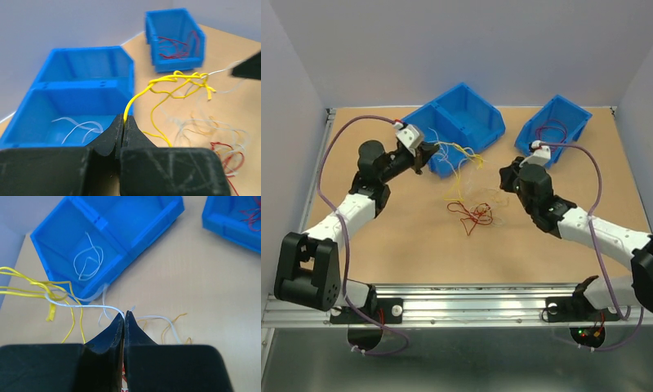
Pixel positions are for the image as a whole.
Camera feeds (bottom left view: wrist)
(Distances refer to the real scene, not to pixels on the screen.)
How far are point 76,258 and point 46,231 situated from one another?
3.97 inches

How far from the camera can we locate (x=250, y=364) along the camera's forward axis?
0.229 m

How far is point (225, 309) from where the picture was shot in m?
0.265

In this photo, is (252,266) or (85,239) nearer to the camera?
(252,266)

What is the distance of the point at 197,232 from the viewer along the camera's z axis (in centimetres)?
33.4

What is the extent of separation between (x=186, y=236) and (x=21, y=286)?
0.563 meters

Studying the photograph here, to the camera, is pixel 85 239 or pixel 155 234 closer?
pixel 155 234

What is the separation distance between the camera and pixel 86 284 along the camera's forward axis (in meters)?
0.420

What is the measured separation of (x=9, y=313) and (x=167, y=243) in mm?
560

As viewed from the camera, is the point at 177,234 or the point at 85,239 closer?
the point at 177,234

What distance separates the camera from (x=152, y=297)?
0.331 metres

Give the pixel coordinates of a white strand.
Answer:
(83, 306)

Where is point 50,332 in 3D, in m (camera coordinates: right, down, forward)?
(-0.215, 0.099, 0.428)

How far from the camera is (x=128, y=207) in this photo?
17.60 inches

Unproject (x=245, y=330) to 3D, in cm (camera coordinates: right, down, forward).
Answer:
(17.5, 5.4, 24.5)

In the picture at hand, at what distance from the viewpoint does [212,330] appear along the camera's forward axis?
0.264 m

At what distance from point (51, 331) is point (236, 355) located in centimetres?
41.6

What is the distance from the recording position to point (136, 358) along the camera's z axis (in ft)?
0.105
